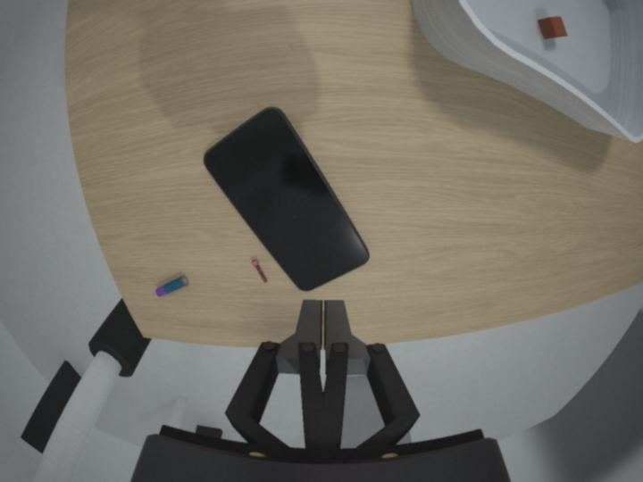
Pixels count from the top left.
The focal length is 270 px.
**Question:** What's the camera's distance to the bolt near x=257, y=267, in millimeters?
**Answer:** It's 236 millimeters away.

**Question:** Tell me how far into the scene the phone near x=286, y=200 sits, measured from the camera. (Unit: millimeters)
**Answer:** I'd say 203 millimeters.

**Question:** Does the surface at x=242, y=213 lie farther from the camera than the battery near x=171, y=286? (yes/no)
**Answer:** No.

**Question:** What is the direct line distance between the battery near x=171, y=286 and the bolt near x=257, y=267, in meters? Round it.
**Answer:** 0.10 meters

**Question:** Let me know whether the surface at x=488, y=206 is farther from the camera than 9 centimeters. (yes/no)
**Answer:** Yes.

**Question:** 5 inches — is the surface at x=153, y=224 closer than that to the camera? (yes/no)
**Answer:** No.

